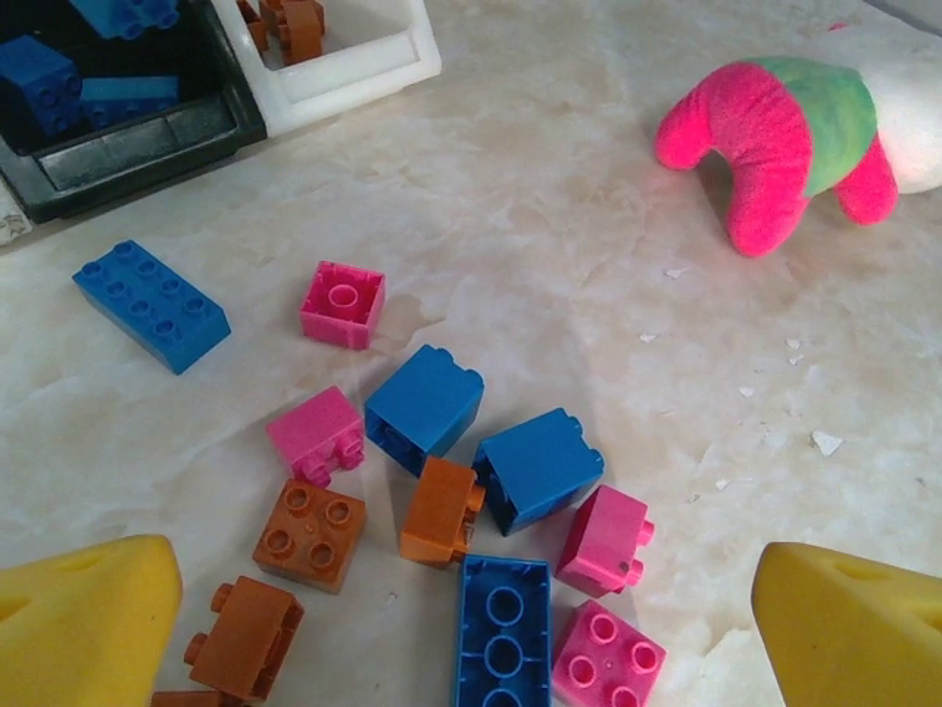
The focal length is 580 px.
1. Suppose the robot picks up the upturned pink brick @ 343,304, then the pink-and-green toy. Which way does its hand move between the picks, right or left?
right
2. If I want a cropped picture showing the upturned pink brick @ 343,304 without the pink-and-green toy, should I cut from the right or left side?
right
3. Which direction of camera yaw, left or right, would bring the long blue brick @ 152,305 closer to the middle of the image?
left
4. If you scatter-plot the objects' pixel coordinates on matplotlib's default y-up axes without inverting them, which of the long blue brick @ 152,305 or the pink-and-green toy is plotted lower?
the pink-and-green toy
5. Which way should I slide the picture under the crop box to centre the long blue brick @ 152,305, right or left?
right
